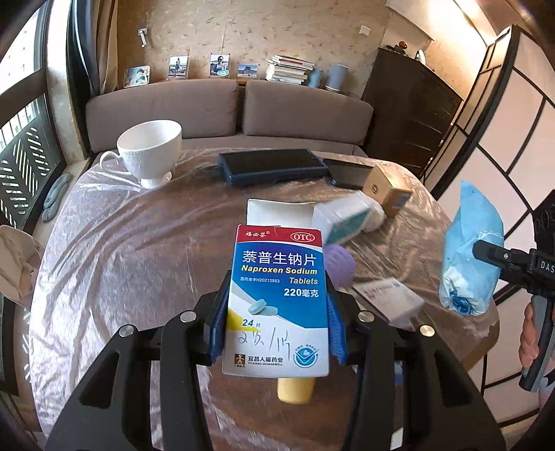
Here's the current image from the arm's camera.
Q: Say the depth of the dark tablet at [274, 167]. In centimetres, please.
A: 28.9 centimetres.
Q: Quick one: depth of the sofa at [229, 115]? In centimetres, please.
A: 106.9 centimetres.
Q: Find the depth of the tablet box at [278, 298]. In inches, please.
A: 3.7 inches.
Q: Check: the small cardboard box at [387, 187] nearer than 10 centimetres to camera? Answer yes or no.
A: No.
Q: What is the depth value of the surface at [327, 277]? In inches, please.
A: 4.3 inches.
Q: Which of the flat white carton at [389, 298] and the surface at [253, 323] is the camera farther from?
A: The flat white carton at [389, 298].
